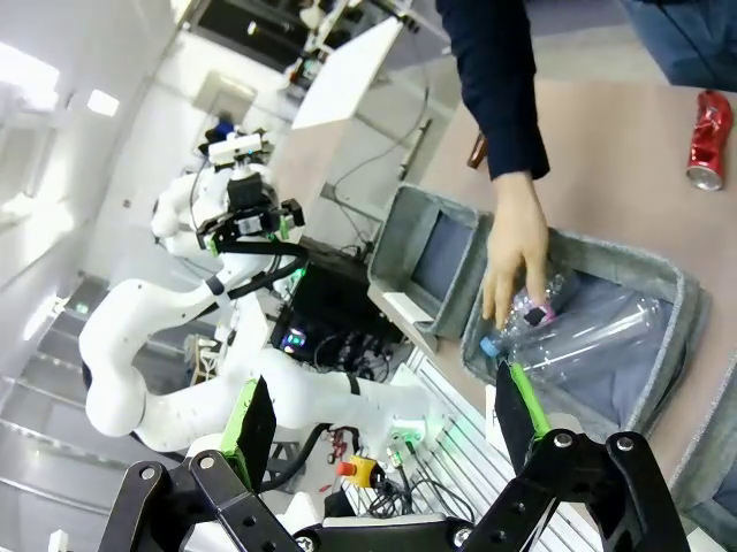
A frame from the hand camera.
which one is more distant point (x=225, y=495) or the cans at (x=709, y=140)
cans at (x=709, y=140)
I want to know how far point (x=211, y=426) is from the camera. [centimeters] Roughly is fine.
70
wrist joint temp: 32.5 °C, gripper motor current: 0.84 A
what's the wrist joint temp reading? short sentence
The wrist joint temperature is 32.5 °C.
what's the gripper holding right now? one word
Nothing
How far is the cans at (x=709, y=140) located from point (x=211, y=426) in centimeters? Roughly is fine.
89
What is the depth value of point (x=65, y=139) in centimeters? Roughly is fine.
277
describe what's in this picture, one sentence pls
A person reaches into a grey fabric bin of clear plastic bottles on a table, with white robot arms and lab equipment nearby and black and green gripper fingers in the foreground.
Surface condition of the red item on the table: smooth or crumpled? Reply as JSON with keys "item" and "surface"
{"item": "red can", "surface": "crumpled"}
